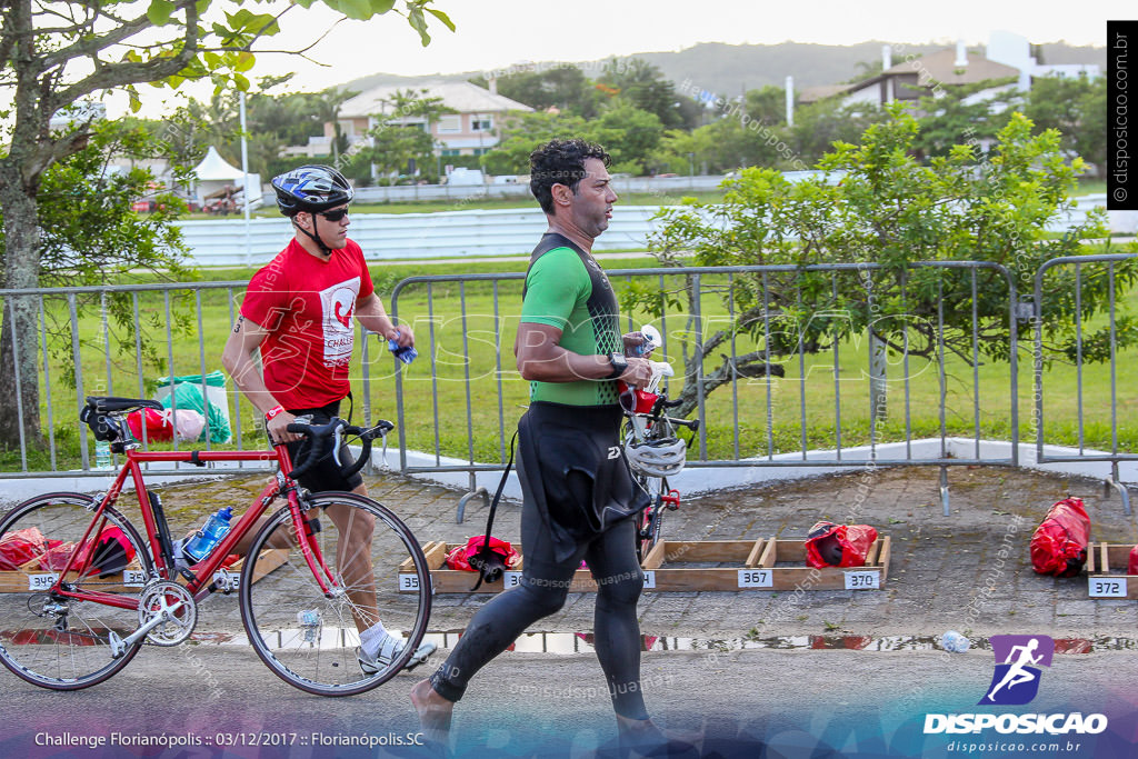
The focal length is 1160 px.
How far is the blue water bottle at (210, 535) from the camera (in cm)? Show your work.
Endpoints: (183, 553), (232, 508)
True size ≈ 28.2 cm
Apparent size = √((232 - 183)² + (553 - 508)²) = 67 px
Distance = focal length · true size / apparent size = 1160 · 28.2 / 67 = 488.2 cm
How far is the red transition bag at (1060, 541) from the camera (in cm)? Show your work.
Endpoints: (1068, 497), (1068, 577)
True size ≈ 39.1 cm
Apparent size = 577 - 497 = 80 px
Distance = focal length · true size / apparent size = 1160 · 39.1 / 80 = 567.0 cm
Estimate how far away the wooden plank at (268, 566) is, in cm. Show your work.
Endpoints: (252, 576), (289, 551)
True size ≈ 18.0 cm
Apparent size = √((289 - 252)² + (576 - 551)²) = 45 px
Distance = focal length · true size / apparent size = 1160 · 18.0 / 45 = 464.0 cm
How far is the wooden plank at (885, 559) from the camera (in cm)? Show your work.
Endpoints: (888, 536), (881, 588)
True size ≈ 27.1 cm
Apparent size = √((888 - 881)² + (588 - 536)²) = 52 px
Distance = focal length · true size / apparent size = 1160 · 27.1 / 52 = 604.5 cm
